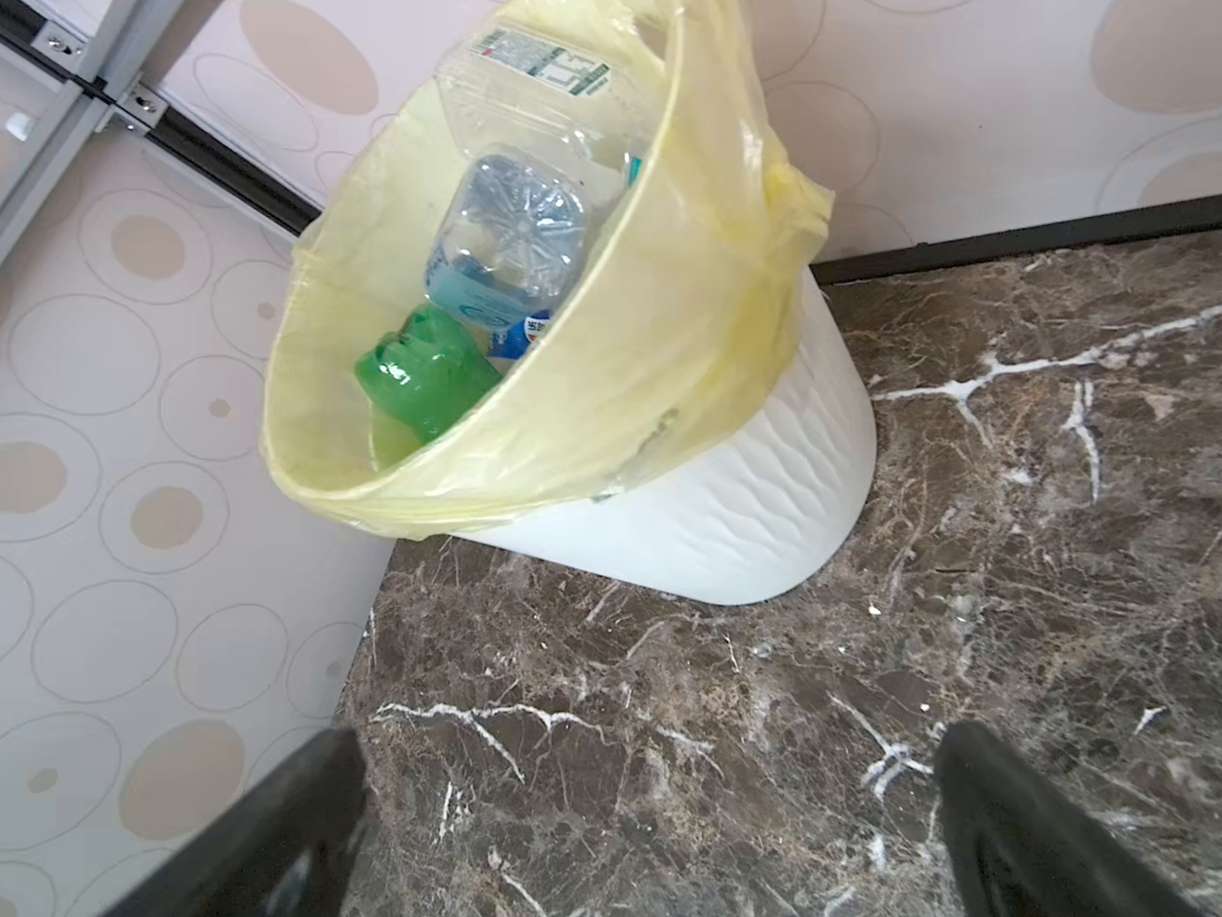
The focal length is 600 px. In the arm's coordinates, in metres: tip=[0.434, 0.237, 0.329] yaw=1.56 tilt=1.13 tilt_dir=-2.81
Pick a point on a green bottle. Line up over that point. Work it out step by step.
Green bottle: at (426, 375)
Where the gripper would land: (985, 790)
Error right in the image ≈ -0.179 m
Error up in the image ≈ 0.177 m
Image right, in the arm's axes = (cos(yaw), sin(yaw)) = (cos(1.56), sin(1.56)) = (0.011, 1.000)
Image up, in the arm's axes = (-sin(yaw), cos(yaw)) = (-1.000, 0.011)
Move = error right * image right + error up * image up = -0.179 * (0.011, 1.000) + 0.177 * (-1.000, 0.011) = (-0.179, -0.177) m
Goal = tip + move = (0.434, 0.237) + (-0.179, -0.177) = (0.255, 0.060) m
Length of the move = sqrt((-0.179)^2 + (-0.177)^2) = 0.252 m
Lined up before moving (within 0.02 m)? 0.252 >= 0.02, so no
